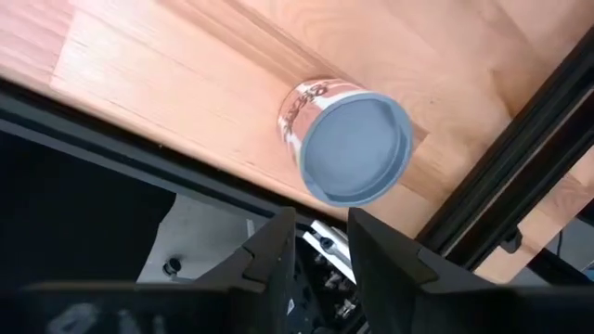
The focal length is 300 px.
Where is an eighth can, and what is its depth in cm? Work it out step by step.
Pixel: (348, 143)
Edges: (296, 162), (404, 109)
Size in pixels = √((404 - 296)² + (162 - 109)²) = 120 px
Physical size ≈ 6.0 cm
Depth = focal length × physical size / size in pixels = 300 × 6.0 / 120 = 15.0 cm
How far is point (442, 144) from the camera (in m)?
0.236
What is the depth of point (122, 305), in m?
0.033
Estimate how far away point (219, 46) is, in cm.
16.8
